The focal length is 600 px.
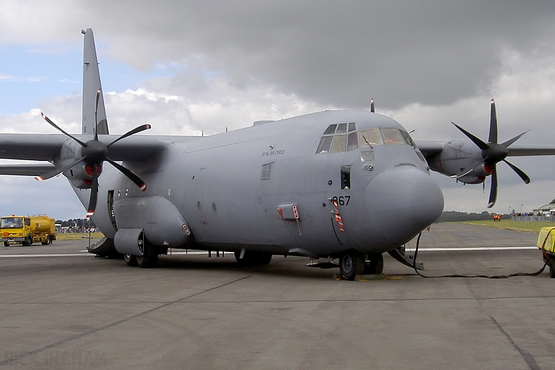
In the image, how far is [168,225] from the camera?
19.0 meters

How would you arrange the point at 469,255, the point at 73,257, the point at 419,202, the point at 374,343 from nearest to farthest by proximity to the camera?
the point at 374,343
the point at 419,202
the point at 469,255
the point at 73,257

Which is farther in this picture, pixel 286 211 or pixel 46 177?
pixel 46 177

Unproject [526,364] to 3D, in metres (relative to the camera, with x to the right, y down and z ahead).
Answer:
(2.44, 1.76, 5.83)

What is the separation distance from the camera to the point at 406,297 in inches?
425

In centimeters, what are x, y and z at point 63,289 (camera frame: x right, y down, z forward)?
(-487, 236, 1352)

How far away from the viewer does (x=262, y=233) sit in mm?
15641

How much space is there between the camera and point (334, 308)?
976 cm

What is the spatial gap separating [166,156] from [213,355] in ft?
47.8

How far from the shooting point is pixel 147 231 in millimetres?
19797

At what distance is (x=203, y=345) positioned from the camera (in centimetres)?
711

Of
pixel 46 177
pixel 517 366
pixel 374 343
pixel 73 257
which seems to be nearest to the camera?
pixel 517 366

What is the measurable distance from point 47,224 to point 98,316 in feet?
142

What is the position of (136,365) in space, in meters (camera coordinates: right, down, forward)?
(-1.45, 1.86, 6.12)

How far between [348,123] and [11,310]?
8.26m

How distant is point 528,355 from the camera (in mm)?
6223

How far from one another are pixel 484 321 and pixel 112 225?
1718 cm

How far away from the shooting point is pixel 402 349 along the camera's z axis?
6645 mm

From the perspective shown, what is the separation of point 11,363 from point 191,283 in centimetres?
821

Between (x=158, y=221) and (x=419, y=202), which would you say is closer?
(x=419, y=202)

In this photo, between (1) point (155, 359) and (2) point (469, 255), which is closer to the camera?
(1) point (155, 359)

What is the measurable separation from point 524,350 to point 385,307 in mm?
3362

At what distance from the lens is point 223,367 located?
6.03 meters
